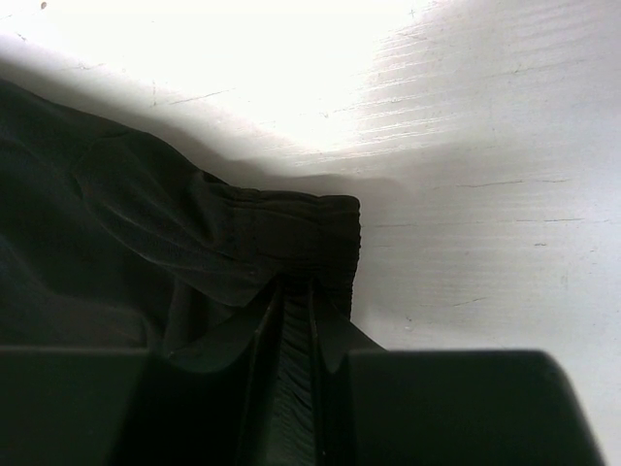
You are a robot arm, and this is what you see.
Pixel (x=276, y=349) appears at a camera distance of 0.121 metres.
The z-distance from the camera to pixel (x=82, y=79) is 0.143 metres.
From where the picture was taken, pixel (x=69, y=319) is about 0.223 metres away.
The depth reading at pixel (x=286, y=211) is 0.139 metres.
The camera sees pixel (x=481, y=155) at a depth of 0.116 metres.
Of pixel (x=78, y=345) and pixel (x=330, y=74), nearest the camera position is pixel (x=330, y=74).
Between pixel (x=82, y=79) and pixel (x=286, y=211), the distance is 0.093 metres.
